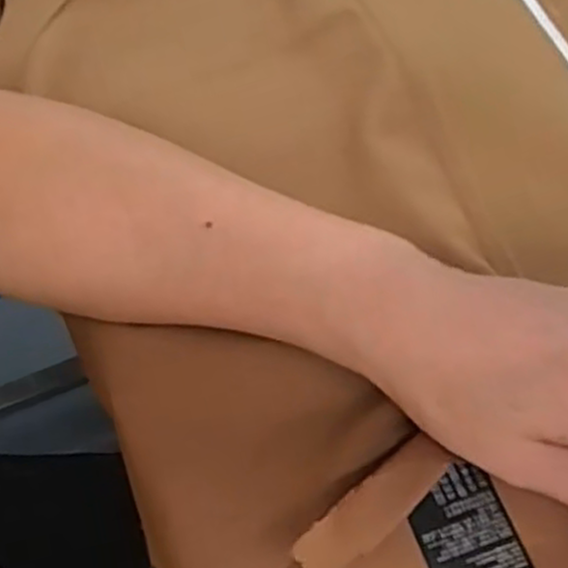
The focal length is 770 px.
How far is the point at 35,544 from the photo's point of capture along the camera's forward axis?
0.437 meters

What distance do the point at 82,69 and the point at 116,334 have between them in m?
0.134

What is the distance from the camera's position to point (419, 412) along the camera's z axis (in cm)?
25.5

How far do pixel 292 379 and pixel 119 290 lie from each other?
7.5 centimetres

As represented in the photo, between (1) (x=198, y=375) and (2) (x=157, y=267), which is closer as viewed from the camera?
(2) (x=157, y=267)

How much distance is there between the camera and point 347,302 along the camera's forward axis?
0.846ft

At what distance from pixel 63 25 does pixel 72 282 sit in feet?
0.493

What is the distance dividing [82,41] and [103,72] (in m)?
0.020

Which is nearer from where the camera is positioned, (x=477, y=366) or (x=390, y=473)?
(x=477, y=366)

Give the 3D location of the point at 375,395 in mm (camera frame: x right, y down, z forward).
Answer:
(34, 43, 291)

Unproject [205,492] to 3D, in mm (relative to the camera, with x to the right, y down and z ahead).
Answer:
(-30, 79, 283)

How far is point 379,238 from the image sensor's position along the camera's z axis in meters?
0.278

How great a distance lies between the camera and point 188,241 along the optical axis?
0.885 ft

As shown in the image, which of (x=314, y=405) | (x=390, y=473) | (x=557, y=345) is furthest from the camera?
(x=314, y=405)

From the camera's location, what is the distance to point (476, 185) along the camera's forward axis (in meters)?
0.338

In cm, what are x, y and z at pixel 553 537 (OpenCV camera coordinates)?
(9.6, 9.2, 27.5)

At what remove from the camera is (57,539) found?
0.442 m

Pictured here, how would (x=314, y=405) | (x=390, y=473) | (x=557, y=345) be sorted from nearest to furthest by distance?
1. (x=557, y=345)
2. (x=390, y=473)
3. (x=314, y=405)

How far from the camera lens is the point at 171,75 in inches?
14.59

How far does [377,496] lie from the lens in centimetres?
26.5

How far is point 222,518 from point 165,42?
22.5 centimetres

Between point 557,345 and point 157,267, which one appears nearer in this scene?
point 557,345

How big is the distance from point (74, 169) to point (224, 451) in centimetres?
11.8
